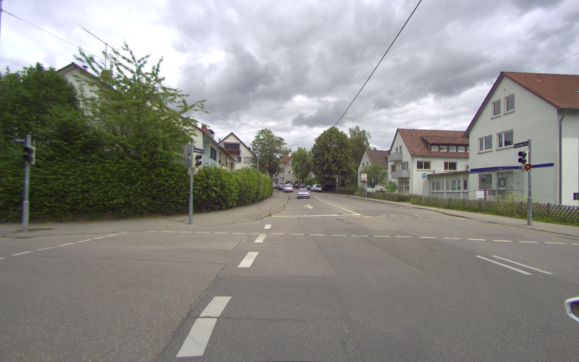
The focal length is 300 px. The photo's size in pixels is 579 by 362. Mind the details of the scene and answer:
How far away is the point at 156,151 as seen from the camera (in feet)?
50.6

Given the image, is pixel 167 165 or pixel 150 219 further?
pixel 167 165

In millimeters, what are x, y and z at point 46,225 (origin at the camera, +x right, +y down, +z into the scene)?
(-10162, 1668, 12307)

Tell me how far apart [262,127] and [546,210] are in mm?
54108

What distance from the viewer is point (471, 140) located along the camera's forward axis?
28.3 meters

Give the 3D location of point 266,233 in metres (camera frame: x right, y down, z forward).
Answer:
(-0.86, 1.66, 10.23)

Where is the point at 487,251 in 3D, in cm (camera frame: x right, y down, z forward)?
(472, 159, 716)

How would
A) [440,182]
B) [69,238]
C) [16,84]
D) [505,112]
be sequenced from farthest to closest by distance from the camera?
[440,182], [505,112], [16,84], [69,238]

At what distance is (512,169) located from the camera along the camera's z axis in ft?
76.5

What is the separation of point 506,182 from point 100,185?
92.8 feet

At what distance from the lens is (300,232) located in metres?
10.3

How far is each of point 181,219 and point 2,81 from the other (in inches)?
398

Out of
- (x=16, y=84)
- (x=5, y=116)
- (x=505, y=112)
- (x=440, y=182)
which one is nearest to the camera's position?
(x=5, y=116)

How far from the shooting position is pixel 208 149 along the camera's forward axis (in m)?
32.8

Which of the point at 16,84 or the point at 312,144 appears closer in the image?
the point at 16,84

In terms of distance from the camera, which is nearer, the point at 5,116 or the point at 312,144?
the point at 5,116

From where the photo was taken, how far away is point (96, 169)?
44.4 ft

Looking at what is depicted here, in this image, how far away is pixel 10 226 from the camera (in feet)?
38.9

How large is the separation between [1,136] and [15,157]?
107 inches

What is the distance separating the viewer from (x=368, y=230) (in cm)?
1062

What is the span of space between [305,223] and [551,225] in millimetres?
10097

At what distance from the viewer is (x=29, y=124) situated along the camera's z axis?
13263 millimetres

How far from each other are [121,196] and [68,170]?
2.32 metres
